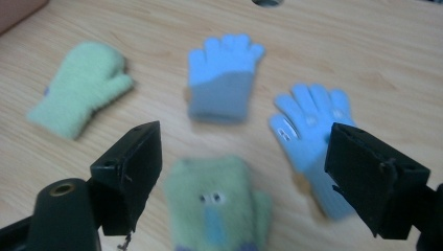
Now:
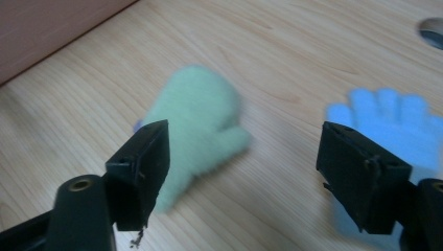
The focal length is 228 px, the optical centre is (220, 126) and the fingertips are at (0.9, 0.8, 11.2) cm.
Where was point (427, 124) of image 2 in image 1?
[248, 49]
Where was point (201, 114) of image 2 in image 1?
[94, 71]
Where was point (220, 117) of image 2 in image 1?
[107, 70]
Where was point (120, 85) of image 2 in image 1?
[31, 70]
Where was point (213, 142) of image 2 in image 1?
[104, 87]
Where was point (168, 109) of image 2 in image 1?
[69, 74]
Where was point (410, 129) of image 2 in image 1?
[237, 53]
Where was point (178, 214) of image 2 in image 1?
[86, 140]
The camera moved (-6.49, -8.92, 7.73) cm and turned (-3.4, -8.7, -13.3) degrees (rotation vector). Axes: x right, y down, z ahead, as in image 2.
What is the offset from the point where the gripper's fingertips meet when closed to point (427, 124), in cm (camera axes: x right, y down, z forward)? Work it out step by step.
Same point in image 1: (248, 49)
Lens distortion: small
Corrected for the turn = (248, 49) rotated by (3.4, 8.7, 13.3) degrees = (305, 44)
Disparity in x = 305 − 427 = -122 px
Pixels from centre = 305 − 220 = 85 px
Depth = (focal length × move right − pixels from centre × move ahead) ÷ disparity = (228 × (-6.49) − 85 × 7.73) ÷ (-122) = (-1479.72 − 657.05) ÷ (-122) = -2136.77 ÷ (-122) = 17.5 cm
Right of the camera ≈ 16.1 cm
Down from the camera ≈ -0.1 cm
Offset = (right, down, depth) − fingertips = (16.1, -0.1, 17.5) − (0.9, 0.8, 11.2) = (15.2, -0.9, 6.3) cm
Would the fingertips close on that exact spot? no
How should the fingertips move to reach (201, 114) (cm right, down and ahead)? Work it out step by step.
Same point in image 1: (94, 71)
Lens distortion: small
Corrected for the turn = (94, 71) rotated by (3.4, 8.7, 13.3) degrees = (150, 38)
Disparity in y = 38 − 114 = -76 px
Pixels from centre = 38 − 126 = -88 px
Depth = (focal length × move down − pixels from centre × move ahead) ÷ disparity = (228 × (-8.92) − (-88) × 7.73) ÷ (-76) = (-2033.76 − (-680.24)) ÷ (-76) = -1353.52 ÷ (-76) = 17.8 cm
Right of the camera = (x − centre x) × depth ÷ focal length = (201 − 220) × 17.8 ÷ 228 = -1.5 cm
Down from the camera = (y − centre y) × depth ÷ focal length = (114 − 126) × 17.8 ÷ 228 = -0.9 cm
Offset = (right, down, depth) − fingertips = (-1.5, -0.9, 17.8) − (0.9, 0.8, 11.2) = (-2.4, -1.7, 6.6) cm
Would the fingertips close on that exact spot? no
